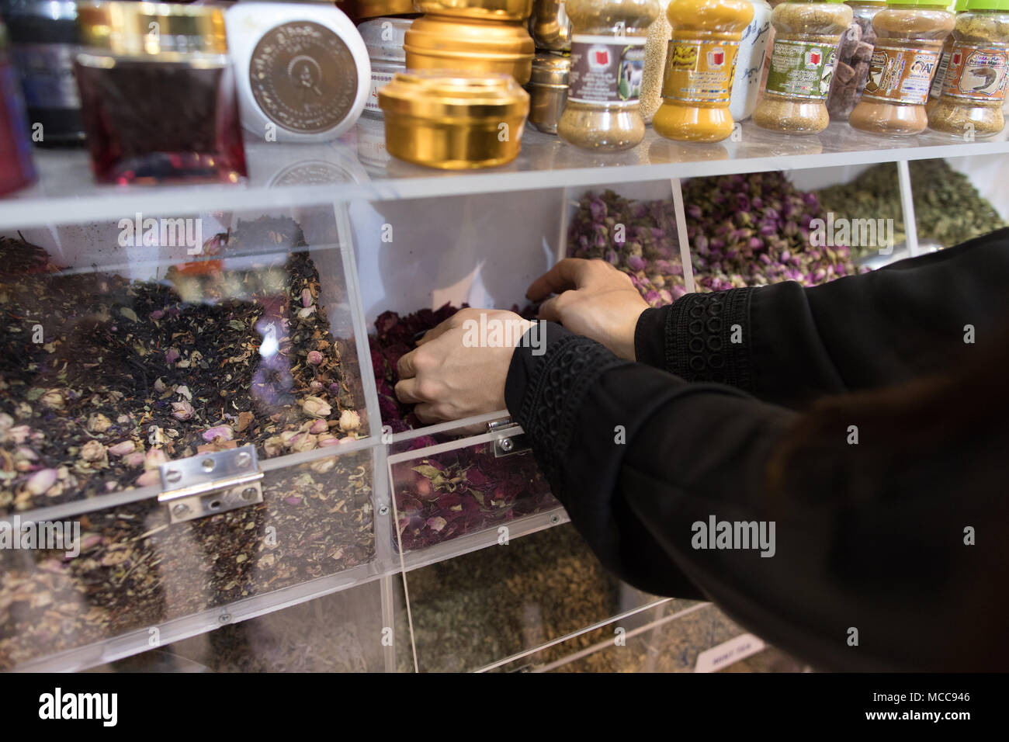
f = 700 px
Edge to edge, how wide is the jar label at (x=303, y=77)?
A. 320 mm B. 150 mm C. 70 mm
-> C. 70 mm
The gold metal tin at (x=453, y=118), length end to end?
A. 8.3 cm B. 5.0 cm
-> A. 8.3 cm
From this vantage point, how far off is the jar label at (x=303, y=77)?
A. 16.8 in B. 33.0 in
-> A. 16.8 in
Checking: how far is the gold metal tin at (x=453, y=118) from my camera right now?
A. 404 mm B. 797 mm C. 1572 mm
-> A. 404 mm
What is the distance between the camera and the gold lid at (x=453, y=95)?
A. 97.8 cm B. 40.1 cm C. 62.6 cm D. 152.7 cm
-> B. 40.1 cm
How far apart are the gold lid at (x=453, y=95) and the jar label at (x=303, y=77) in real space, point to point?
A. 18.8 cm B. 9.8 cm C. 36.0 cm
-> B. 9.8 cm
